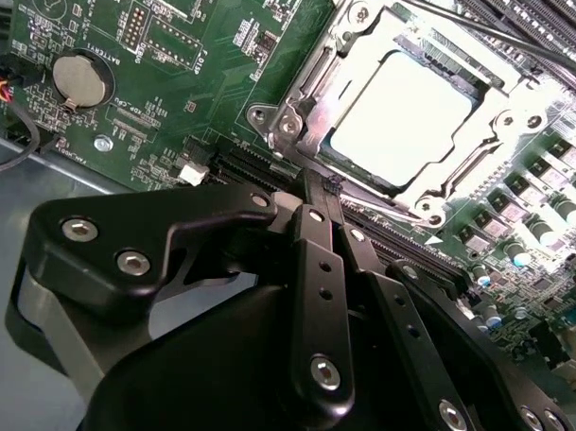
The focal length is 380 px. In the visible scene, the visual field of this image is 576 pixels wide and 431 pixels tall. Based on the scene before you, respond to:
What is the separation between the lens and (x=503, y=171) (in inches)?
6.25

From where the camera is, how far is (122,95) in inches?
5.90

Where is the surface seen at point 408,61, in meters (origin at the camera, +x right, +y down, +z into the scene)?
(0.042, -0.053, 0.129)

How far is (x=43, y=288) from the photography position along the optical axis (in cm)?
6.9

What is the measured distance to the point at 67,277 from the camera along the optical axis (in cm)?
6.6

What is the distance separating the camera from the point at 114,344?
0.215 feet

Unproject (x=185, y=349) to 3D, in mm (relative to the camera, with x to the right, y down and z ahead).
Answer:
(-18, 23, 65)

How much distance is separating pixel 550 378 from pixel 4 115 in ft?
0.98

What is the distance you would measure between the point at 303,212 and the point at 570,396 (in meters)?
0.19

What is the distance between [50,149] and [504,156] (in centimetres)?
19.7

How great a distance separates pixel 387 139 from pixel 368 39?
3.8 cm

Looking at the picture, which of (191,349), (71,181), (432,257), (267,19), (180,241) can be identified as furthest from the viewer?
(432,257)

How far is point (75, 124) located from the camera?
0.16 meters

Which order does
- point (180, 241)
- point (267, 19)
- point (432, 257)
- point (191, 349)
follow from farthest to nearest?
point (432, 257) > point (267, 19) > point (180, 241) > point (191, 349)

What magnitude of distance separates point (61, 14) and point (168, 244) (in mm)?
113

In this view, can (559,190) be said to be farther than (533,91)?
Yes

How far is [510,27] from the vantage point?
0.418ft

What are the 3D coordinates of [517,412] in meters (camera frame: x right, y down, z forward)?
(0.048, 0.041, 0.077)

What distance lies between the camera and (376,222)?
178mm

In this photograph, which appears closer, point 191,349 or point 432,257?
point 191,349

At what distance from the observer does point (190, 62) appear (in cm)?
14.2

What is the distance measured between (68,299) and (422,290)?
9.0 cm

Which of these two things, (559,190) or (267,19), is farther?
(559,190)
